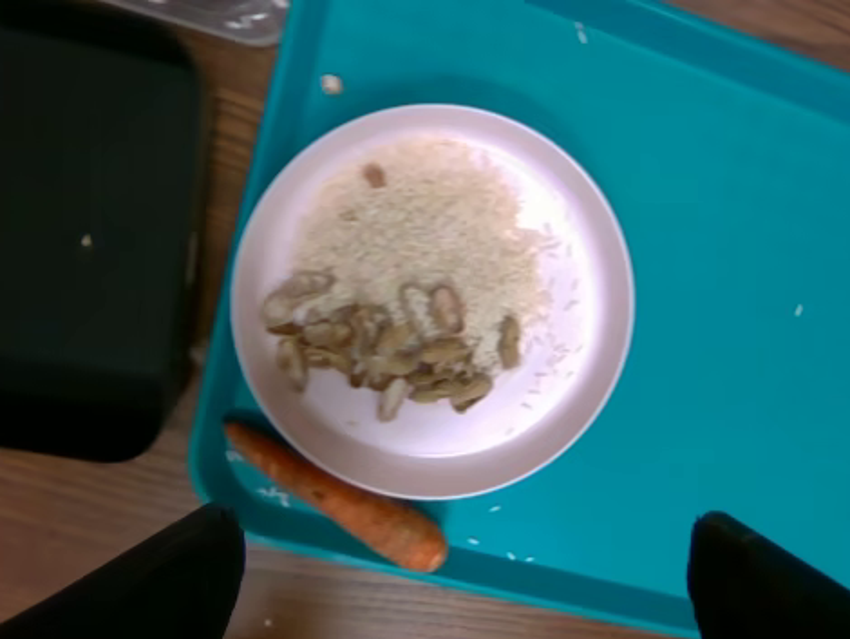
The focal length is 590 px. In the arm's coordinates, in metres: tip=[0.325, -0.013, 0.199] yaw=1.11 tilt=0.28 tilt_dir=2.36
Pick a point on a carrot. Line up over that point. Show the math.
Carrot: pixel (380, 522)
Where the gripper would land: (429, 326)
Offset right in the image ≈ -0.024 m
Offset up in the image ≈ -0.098 m
Image right, in the arm's axes = (cos(yaw), sin(yaw)) = (cos(1.11), sin(1.11)) = (0.445, 0.896)
Image up, in the arm's axes = (-sin(yaw), cos(yaw)) = (-0.896, 0.445)
Move = offset right × image right + offset up × image up = -0.024 × (0.445, 0.896) + (-0.098) × (-0.896, 0.445) = (0.077, -0.065) m
New position = tip + move = (0.325, -0.013) + (0.077, -0.065) = (0.402, -0.078) m
Distance to move = √(0.077² + (-0.065)²) = 0.101 m
Lined up already (within 0.02 m)? 0.101 ≥ 0.02, so no
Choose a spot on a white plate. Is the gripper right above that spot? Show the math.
White plate: pixel (440, 455)
Where the gripper would land: (429, 326)
Offset right in the image ≈ 0.005 m
Offset up in the image ≈ -0.071 m
Image right, in the arm's axes = (cos(yaw), sin(yaw)) = (cos(1.11), sin(1.11)) = (0.445, 0.896)
Image up, in the arm's axes = (-sin(yaw), cos(yaw)) = (-0.896, 0.445)
Move = offset right × image right + offset up × image up = 0.005 × (0.445, 0.896) + (-0.071) × (-0.896, 0.445) = (0.066, -0.027) m
New position = tip + move = (0.325, -0.013) + (0.066, -0.027) = (0.391, -0.040) m
Distance to move = √(0.066² + (-0.027)²) = 0.071 m
Lined up (within 0.02 m)? 0.071 ≥ 0.02, so no
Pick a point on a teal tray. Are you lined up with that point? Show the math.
Teal tray: pixel (831, 209)
Where the gripper would land: (429, 326)
Offset right in the image ≈ 0.207 m
Offset up in the image ≈ 0.058 m
Image right, in the arm's axes = (cos(yaw), sin(yaw)) = (cos(1.11), sin(1.11)) = (0.445, 0.896)
Image up, in the arm's axes = (-sin(yaw), cos(yaw)) = (-0.896, 0.445)
Move = offset right × image right + offset up × image up = 0.207 × (0.445, 0.896) + 0.058 × (-0.896, 0.445) = (0.040, 0.211) m
New position = tip + move = (0.325, -0.013) + (0.040, 0.211) = (0.365, 0.198) m
Distance to move = √(0.040² + 0.211²) = 0.215 m
Lined up (within 0.02 m)? 0.215 ≥ 0.02, so no
